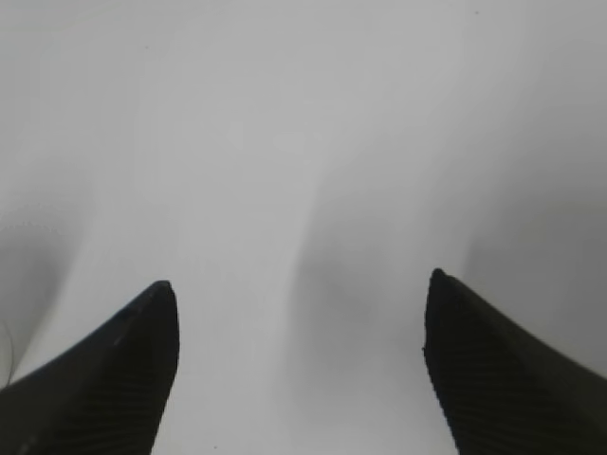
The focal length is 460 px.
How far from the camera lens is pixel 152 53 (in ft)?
0.89

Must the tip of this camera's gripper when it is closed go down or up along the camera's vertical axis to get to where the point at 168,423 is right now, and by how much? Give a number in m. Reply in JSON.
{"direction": "down", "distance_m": 0.058}

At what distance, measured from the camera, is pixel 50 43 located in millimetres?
302

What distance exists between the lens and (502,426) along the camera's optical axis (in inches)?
3.18

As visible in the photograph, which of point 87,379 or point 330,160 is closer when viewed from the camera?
point 87,379

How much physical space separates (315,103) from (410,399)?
0.446 feet

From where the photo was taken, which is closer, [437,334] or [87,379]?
[87,379]

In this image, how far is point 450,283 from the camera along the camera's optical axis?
0.364 feet

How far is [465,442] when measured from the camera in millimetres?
98

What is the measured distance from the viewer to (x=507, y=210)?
17.6 centimetres

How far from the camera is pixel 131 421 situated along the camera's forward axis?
0.299 feet

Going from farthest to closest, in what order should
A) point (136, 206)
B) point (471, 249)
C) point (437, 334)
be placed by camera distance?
point (136, 206) → point (471, 249) → point (437, 334)

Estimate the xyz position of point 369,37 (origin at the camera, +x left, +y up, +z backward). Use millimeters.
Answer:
(-31, 85, -230)

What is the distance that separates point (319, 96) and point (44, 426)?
187 millimetres

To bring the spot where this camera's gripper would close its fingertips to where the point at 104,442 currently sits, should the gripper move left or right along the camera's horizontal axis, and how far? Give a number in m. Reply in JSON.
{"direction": "left", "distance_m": 0.032}

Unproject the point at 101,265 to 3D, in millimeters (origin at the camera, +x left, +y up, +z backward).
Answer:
(97, -26, -223)

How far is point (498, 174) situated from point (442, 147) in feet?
0.08

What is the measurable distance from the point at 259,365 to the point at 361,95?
12.8 centimetres

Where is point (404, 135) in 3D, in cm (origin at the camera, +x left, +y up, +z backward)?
(-4.3, 3.3, -20.3)

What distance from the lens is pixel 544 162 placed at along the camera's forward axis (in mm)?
179

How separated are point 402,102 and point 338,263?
79mm

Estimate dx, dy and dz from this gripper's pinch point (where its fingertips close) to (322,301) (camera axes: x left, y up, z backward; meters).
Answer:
(-0.008, -0.011, -0.063)

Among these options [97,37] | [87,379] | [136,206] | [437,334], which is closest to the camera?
[87,379]

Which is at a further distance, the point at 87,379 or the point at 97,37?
the point at 97,37

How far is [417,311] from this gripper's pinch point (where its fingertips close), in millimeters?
67

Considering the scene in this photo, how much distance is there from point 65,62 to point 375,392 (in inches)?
10.42

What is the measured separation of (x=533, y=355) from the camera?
0.08 metres
